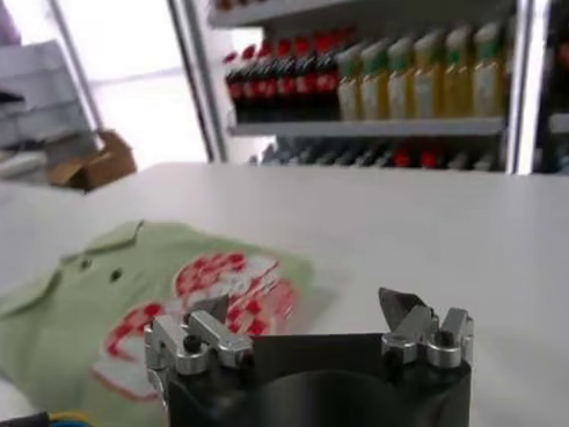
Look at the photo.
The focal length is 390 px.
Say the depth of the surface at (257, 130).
133 cm.

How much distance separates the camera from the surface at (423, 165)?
107 cm.

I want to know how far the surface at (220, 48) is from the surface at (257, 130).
99 cm.

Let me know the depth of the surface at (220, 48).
208 cm.

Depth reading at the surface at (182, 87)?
240 cm.

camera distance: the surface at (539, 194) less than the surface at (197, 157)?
Yes.

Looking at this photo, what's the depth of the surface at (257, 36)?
167 cm.

